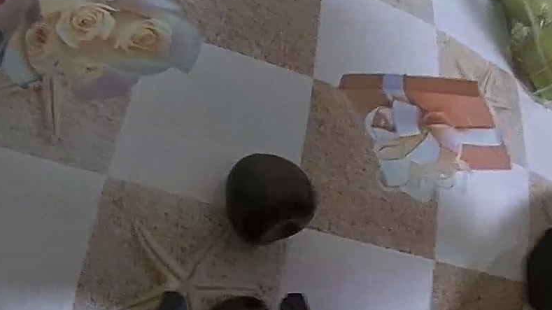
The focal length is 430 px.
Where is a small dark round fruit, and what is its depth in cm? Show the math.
Position in the image: (269, 192)
Edge pixels: (254, 154), (282, 238)
Apparent size = sqrt((282 - 254)**2 + (238 - 154)**2) = 89 px
Actual size ~ 2.8 cm
Depth = focal length * actual size / apparent size = 430 * 2.8 / 89 = 13.5 cm
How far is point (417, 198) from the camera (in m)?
0.170
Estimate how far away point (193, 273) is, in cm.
14.2
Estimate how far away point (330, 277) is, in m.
0.153
